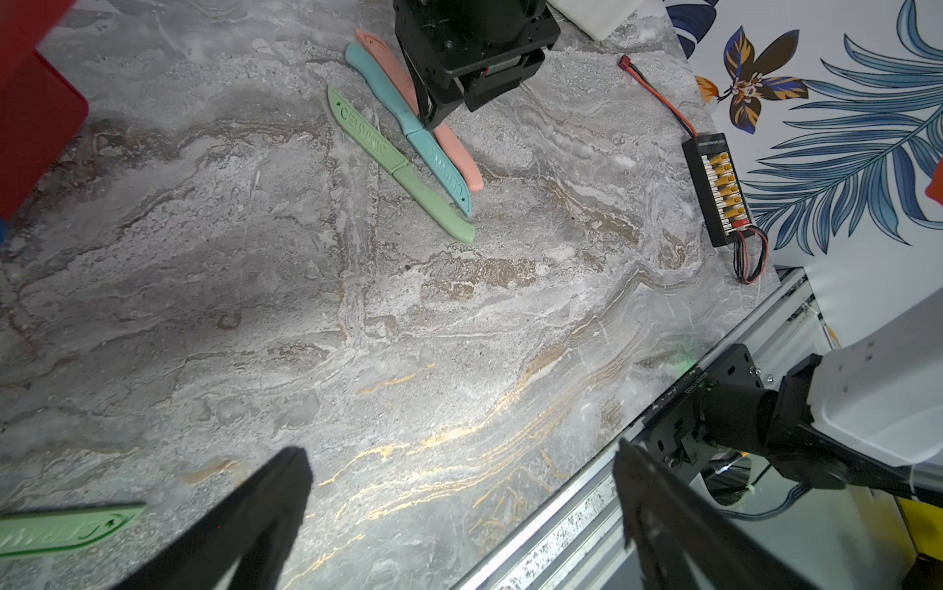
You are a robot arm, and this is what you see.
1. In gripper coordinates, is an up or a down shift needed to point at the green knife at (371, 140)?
Up.
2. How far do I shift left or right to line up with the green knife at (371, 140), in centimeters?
8.0 cm left.
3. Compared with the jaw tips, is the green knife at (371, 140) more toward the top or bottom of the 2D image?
Top.
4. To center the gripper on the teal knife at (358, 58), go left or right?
Left.
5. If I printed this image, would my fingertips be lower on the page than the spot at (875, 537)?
No.
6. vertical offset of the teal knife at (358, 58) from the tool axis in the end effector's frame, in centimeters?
11.9 cm up.
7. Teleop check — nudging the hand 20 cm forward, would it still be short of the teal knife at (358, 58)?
Yes.
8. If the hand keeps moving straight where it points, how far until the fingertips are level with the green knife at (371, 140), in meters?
0.243 m.
